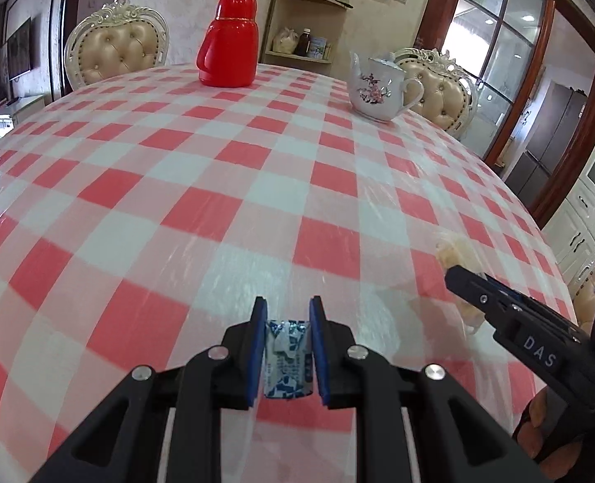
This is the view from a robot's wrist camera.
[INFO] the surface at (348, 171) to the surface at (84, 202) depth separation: 13.3 cm
